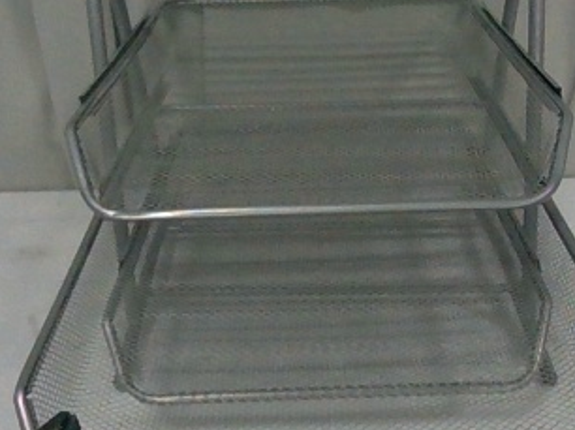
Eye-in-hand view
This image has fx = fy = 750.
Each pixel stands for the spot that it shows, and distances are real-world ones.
Euclidean distance pixel x=119, y=143 to pixel x=282, y=412 - 19.7 centimetres
Euclidean distance pixel x=194, y=276 to pixel x=478, y=353 - 22.5 centimetres
Euclidean distance pixel x=124, y=149 to pixel x=47, y=23 - 22.0 centimetres
pixel x=282, y=412 depth value - 46.3 centimetres
farthest of pixel x=401, y=29 and pixel x=478, y=353 - Pixel x=401, y=29
